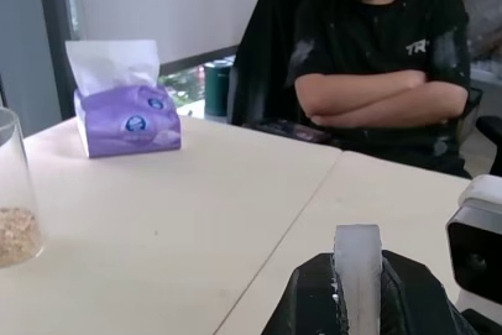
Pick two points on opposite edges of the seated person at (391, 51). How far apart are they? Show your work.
True size ≈ 40.4 cm
Edges: (294, 47), (469, 56)
Size in pixels = √((469 - 294)² + (56 - 47)²) = 175 px
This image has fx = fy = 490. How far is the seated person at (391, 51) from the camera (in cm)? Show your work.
Distance = focal length · true size / size in pixels = 490 · 40.4 / 175 = 113.1 cm
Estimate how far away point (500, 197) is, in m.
0.180
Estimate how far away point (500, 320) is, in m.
0.200
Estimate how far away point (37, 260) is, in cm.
44.2
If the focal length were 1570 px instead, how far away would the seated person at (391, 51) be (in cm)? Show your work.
Distance = focal length · true size / size in pixels = 1570 · 40.4 / 175 = 362.4 cm
